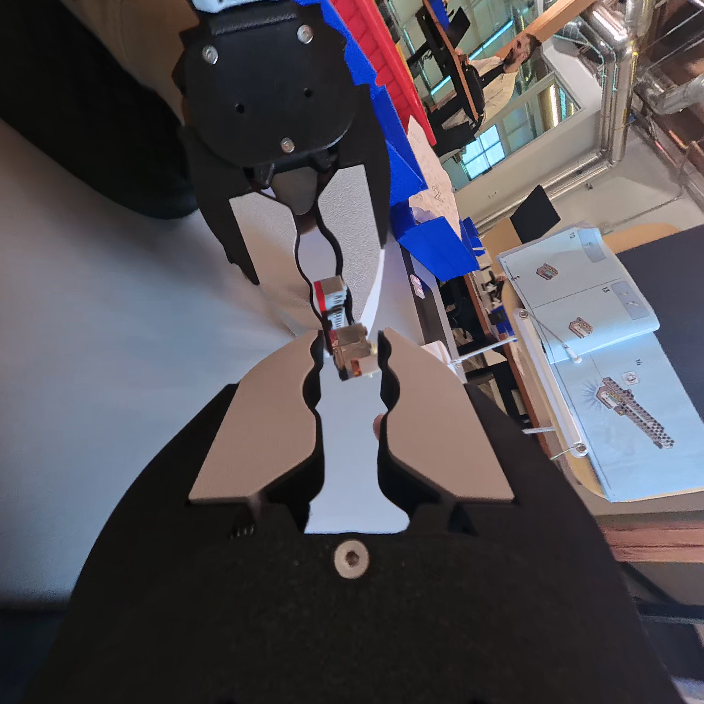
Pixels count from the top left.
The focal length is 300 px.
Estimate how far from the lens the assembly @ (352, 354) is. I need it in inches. 5.2 in.
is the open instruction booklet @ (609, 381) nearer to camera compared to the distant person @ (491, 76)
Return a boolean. True
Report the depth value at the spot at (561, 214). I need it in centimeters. 437.5 cm.
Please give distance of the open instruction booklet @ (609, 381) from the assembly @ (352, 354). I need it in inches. 16.7 in.
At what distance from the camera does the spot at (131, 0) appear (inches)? 6.0 in.
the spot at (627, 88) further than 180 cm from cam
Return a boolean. True
